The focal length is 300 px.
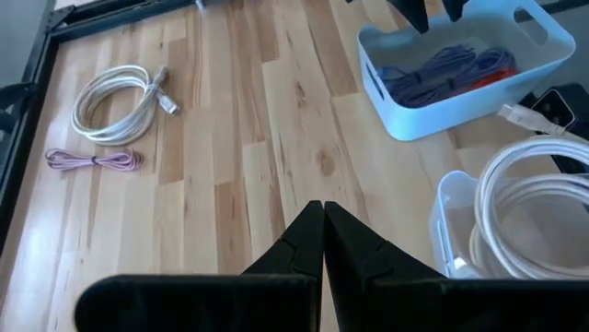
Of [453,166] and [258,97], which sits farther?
[258,97]

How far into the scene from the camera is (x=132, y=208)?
0.41 m

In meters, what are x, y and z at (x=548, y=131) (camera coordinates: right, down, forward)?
(0.244, -0.036, 0.286)

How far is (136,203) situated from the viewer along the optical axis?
414mm

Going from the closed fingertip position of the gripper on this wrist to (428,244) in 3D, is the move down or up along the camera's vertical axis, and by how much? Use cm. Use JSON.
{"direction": "down", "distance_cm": 6.4}

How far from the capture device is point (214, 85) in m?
0.48

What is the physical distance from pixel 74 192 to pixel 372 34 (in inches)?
18.87

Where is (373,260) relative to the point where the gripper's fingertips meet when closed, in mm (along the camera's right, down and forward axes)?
(7, 1, -45)

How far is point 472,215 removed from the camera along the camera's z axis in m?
0.29

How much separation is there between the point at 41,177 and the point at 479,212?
0.60m

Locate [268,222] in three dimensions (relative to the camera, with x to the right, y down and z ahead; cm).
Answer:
(-3.5, 6.7, 36.8)

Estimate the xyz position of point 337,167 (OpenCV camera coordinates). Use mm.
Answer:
(52, -1, 382)

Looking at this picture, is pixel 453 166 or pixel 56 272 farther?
pixel 56 272

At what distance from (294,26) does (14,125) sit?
51.5 centimetres

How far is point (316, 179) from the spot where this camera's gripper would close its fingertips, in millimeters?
271

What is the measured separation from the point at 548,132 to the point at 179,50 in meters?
0.55

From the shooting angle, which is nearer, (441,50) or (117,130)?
(441,50)

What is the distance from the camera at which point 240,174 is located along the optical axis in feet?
1.32

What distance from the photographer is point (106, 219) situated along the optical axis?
1.351ft

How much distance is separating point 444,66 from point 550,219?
0.22 metres

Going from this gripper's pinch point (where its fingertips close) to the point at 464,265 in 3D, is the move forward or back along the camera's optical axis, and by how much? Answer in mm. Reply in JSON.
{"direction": "forward", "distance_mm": 131}

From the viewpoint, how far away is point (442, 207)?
0.855 ft

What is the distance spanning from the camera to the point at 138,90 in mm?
506

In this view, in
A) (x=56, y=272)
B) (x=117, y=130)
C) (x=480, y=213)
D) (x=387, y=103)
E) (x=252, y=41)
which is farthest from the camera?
(x=252, y=41)

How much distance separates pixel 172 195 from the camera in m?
0.41

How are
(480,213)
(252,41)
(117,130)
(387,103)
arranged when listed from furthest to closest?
(252,41), (117,130), (387,103), (480,213)
